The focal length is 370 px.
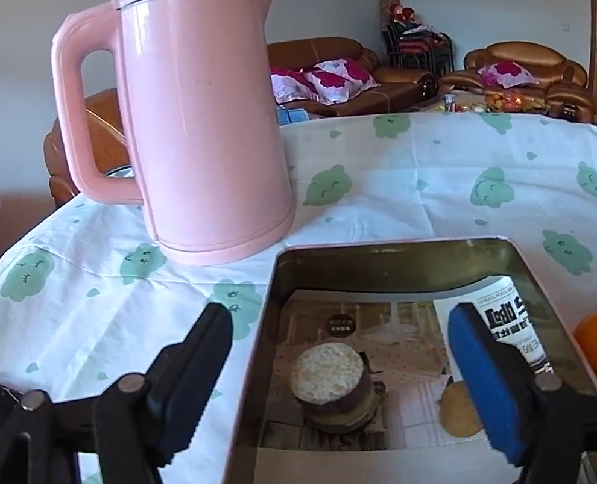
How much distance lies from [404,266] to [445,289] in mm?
36

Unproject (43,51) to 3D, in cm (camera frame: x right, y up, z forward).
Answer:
(-152.9, 104.7, 155.1)

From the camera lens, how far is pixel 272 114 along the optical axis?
300 millimetres

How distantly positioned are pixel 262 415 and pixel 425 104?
3.109 m

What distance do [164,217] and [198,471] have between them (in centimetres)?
20.3

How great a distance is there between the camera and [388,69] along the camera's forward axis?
3.205m

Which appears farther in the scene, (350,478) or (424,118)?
(424,118)

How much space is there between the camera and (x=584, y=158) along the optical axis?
341 millimetres

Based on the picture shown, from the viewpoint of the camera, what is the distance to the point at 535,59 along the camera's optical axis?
8.925 feet

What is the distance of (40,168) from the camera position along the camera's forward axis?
5.826 feet

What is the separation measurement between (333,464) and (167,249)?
0.229 meters

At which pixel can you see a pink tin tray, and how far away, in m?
(398, 248), 0.218 m

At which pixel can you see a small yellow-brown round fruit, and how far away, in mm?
(457,411), 141 mm

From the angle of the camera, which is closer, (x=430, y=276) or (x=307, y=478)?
(x=307, y=478)

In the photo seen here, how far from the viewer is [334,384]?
14.9cm

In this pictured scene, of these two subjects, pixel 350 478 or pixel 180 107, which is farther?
pixel 180 107

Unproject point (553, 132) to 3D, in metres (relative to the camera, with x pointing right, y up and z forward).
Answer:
(0.308, 0.130, 0.356)

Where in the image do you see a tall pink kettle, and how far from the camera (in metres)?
(204, 114), 0.256 metres

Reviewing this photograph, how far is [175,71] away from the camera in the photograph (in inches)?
9.25

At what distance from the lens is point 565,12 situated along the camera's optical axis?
256.1 centimetres
